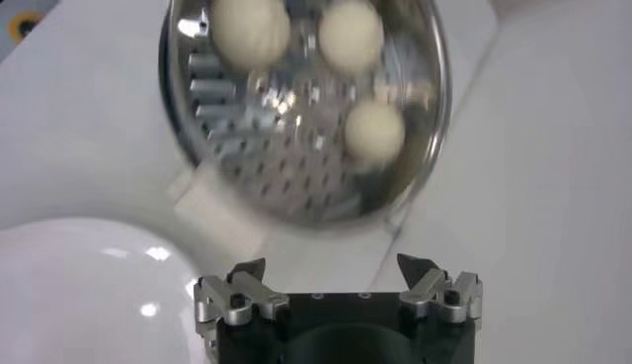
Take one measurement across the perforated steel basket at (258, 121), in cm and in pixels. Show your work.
Actual span ≈ 29.4 cm
Edges: (170, 113), (449, 113)
Span in pixels = 449 - 170 = 279 px
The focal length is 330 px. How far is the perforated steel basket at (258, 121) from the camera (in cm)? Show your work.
Distance from the camera = focal length * actual span / span in pixels = 330 * 29.4 / 279 = 34.8 cm
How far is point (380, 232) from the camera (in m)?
0.601
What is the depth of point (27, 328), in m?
0.358
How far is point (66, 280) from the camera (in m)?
0.371
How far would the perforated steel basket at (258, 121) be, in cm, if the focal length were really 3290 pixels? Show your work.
Distance from the camera = focal length * actual span / span in pixels = 3290 * 29.4 / 279 = 346.7 cm
